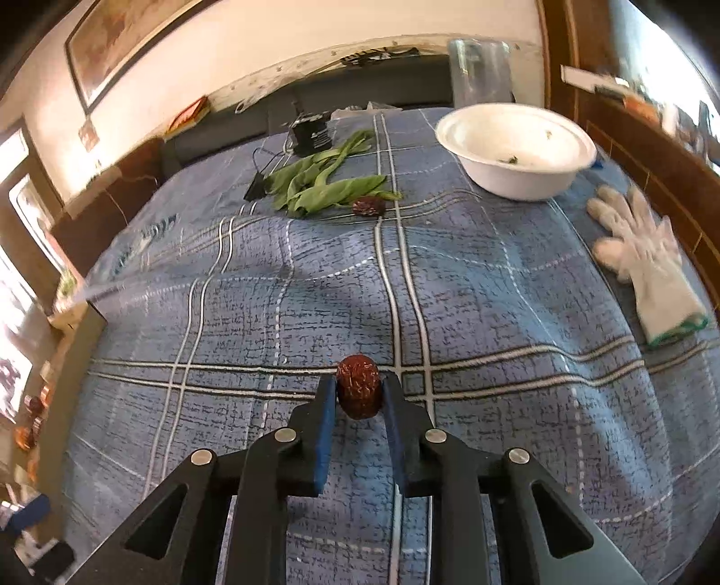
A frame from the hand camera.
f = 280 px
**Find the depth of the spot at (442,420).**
4.3 in

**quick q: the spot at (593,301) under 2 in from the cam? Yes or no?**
no

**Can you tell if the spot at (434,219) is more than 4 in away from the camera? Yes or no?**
yes

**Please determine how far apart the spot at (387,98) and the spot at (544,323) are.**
44.7 in

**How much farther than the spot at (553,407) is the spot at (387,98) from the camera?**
30.5 in

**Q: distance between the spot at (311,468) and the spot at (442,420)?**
2.6 in

